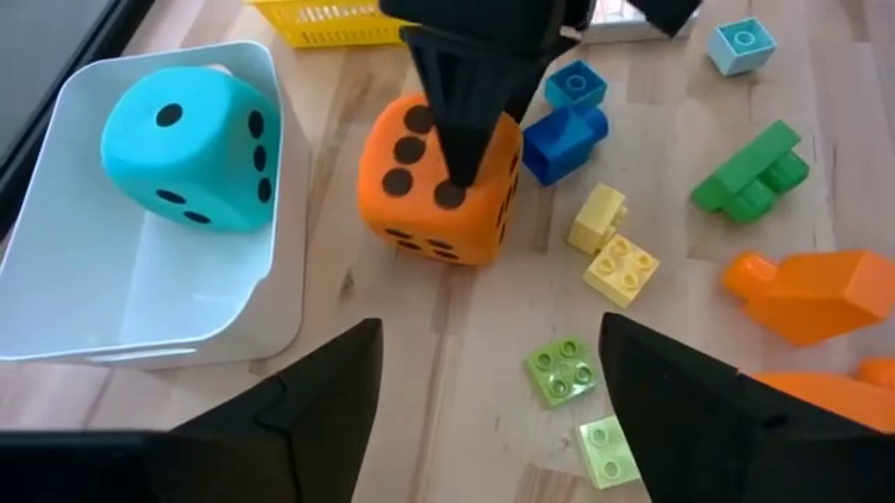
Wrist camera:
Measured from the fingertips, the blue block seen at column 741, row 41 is 35 cm away.
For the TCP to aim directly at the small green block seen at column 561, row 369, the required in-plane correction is 5 cm right and 9 cm down.
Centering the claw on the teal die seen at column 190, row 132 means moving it 16 cm left and 3 cm up.
